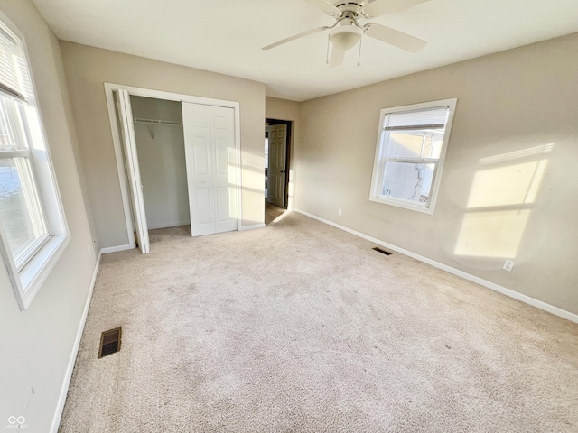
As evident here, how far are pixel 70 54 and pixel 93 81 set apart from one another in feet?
0.93

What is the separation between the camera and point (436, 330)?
1924mm

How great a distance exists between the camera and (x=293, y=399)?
135 centimetres

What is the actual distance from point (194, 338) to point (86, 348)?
74 cm

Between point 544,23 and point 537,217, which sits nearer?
point 544,23

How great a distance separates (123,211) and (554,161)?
4840 millimetres

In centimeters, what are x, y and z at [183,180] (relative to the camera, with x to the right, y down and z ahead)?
(-195, -66, 420)

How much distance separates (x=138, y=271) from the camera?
105 inches

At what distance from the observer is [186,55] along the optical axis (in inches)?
107

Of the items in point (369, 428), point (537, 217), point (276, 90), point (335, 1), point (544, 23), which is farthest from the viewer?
point (276, 90)

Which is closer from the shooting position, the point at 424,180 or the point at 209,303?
the point at 209,303

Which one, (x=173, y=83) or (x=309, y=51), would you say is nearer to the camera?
(x=309, y=51)

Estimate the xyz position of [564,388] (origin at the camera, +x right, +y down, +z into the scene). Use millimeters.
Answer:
(1785, 1117, 1476)

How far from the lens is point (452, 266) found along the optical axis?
114 inches

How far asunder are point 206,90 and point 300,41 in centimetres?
168

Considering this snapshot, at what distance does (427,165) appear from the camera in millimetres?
3053

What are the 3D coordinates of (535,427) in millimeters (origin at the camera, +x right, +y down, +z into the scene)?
(1363, 1168, 1259)

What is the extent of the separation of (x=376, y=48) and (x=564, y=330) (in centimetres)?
315

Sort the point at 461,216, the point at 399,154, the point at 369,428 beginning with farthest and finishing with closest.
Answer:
1. the point at 399,154
2. the point at 461,216
3. the point at 369,428

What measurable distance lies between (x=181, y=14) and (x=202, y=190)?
7.33ft

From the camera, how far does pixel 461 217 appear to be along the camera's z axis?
9.02 feet

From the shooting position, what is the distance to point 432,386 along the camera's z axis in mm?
1456

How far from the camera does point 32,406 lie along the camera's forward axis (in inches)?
39.2
